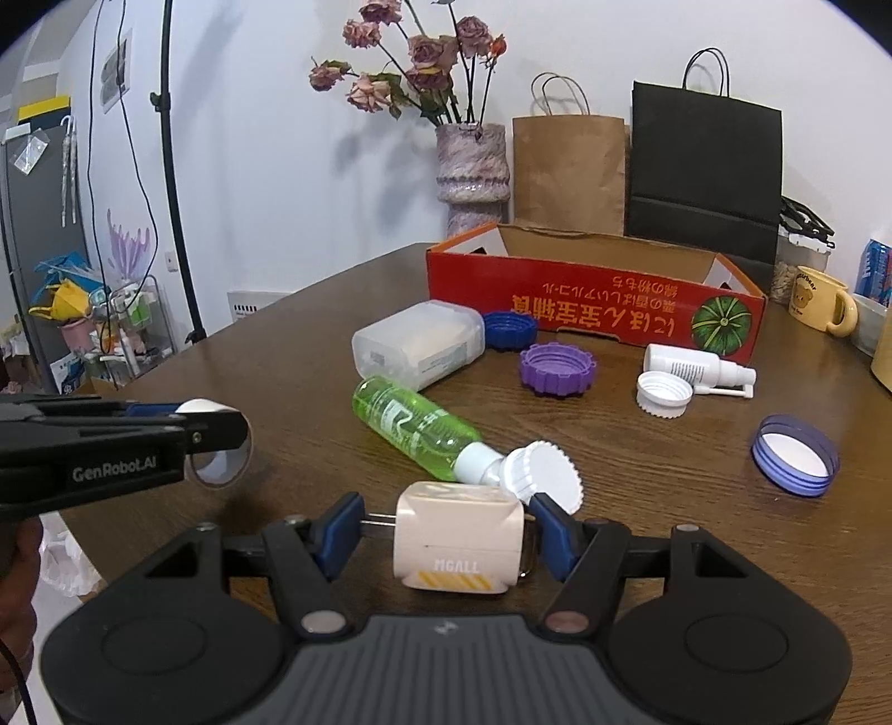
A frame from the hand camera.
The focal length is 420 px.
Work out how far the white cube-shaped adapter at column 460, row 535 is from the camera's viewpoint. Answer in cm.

12.2 centimetres

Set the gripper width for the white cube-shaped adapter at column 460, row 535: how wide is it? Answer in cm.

4.0 centimetres

